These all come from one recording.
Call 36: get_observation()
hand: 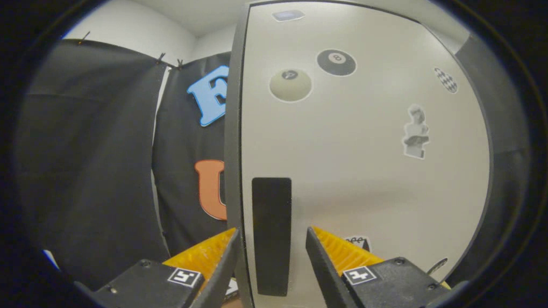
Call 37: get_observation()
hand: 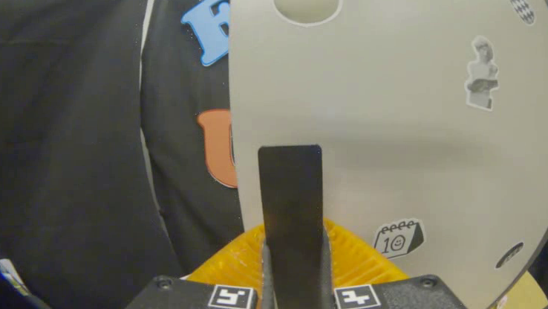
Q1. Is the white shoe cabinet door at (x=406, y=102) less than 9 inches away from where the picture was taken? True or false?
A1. True

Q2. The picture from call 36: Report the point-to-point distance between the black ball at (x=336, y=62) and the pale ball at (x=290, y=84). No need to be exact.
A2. 3 inches

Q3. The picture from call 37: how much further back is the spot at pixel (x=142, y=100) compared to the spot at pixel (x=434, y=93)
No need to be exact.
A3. 36 inches

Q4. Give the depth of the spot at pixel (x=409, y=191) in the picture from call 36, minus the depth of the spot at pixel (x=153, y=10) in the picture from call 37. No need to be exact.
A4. -33 inches

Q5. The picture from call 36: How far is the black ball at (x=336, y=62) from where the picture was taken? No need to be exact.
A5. 7 inches

